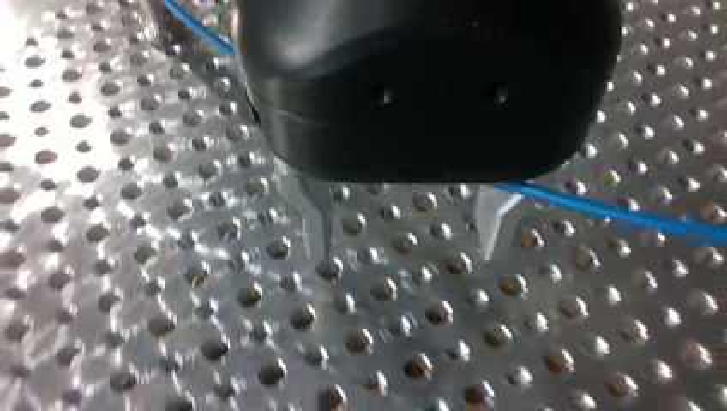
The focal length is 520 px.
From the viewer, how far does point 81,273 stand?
7.01 inches

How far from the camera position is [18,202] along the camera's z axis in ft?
0.629

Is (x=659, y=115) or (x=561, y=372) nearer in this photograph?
(x=561, y=372)

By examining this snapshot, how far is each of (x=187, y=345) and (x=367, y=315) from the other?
0.191 ft

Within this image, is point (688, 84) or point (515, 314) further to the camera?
point (688, 84)

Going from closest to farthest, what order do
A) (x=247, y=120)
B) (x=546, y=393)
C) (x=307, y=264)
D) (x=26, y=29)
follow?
(x=546, y=393) < (x=307, y=264) < (x=247, y=120) < (x=26, y=29)

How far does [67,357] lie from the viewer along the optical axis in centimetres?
16.4

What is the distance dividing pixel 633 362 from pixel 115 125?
0.209 metres

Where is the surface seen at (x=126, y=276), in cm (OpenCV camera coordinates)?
(-8.3, 1.9, 17.8)

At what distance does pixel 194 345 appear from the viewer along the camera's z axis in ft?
0.547

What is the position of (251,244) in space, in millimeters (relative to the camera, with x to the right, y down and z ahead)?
(-42, 8, 185)

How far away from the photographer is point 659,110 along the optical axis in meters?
0.221

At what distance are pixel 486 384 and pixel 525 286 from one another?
3.7cm

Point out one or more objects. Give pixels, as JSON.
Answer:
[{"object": "cable", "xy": [618, 213]}]

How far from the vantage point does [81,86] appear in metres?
0.221

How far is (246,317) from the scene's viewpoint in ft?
0.563

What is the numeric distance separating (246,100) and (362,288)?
3.86 inches

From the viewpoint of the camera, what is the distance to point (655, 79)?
0.230 meters
